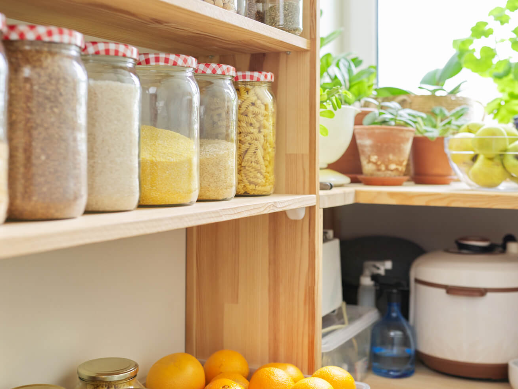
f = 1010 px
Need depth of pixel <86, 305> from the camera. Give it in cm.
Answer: 149 cm
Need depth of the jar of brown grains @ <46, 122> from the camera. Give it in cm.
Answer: 108 cm
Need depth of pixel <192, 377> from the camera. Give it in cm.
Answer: 152 cm
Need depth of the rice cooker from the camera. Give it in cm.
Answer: 196 cm
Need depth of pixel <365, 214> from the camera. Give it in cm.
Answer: 243 cm
